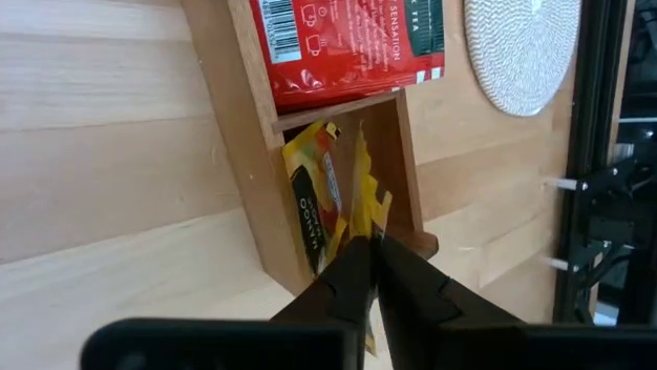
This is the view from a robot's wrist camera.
Looking through the camera, the wooden box near (244, 135) is about 15 centimeters away.
Of the point at (274, 20) and the point at (281, 242), the lower depth value goes to the point at (274, 20).
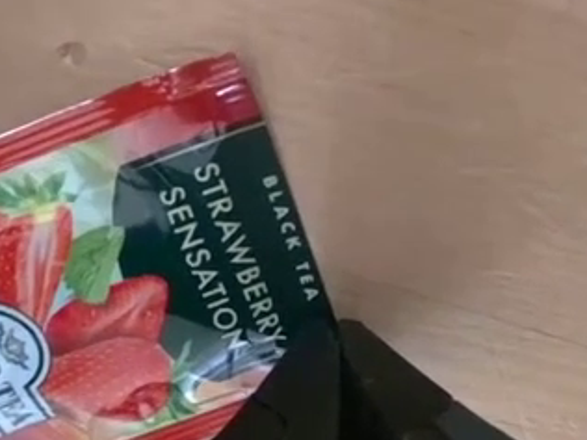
Looking through the camera, the red strawberry sachet near (78, 303) is about 10 centimeters away.
Of the point at (259, 158) and the point at (324, 396), the lower depth value goes to the point at (324, 396).
